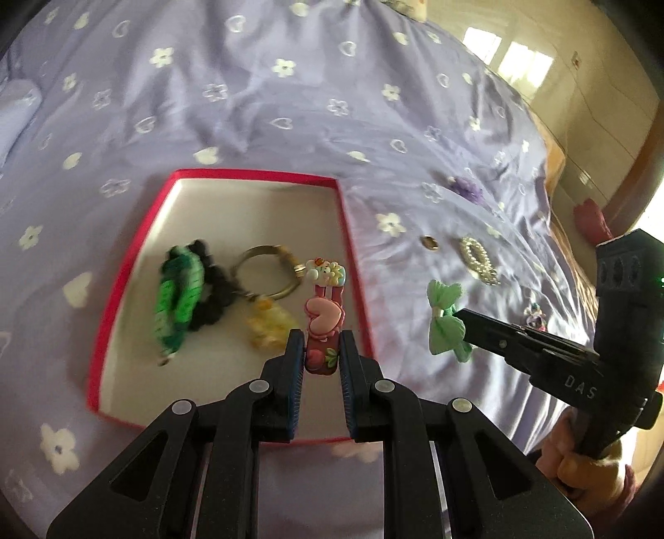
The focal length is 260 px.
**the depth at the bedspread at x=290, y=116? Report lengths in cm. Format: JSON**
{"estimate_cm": 39.5}

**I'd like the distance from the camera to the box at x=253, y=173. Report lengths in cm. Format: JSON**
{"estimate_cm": 29.3}

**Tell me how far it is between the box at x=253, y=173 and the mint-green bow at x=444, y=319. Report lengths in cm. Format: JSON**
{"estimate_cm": 26.7}

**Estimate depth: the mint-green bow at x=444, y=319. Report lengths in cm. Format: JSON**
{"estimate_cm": 13.3}

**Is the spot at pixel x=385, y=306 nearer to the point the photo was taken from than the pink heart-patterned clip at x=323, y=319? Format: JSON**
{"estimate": false}

